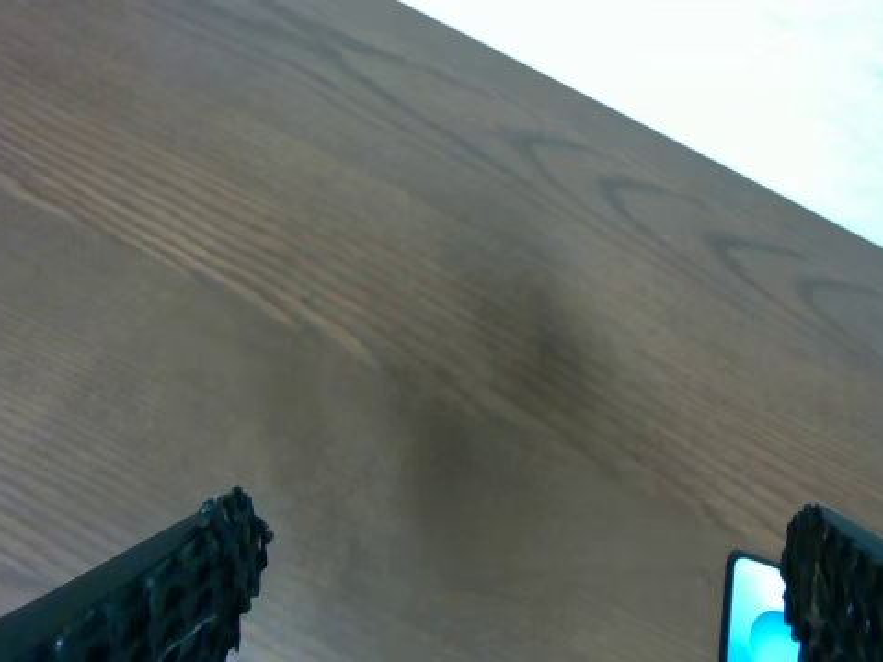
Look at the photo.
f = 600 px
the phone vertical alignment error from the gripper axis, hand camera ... Down: 27 centimeters.
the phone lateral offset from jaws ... Right: 15 centimeters.
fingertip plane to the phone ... 19 centimeters.
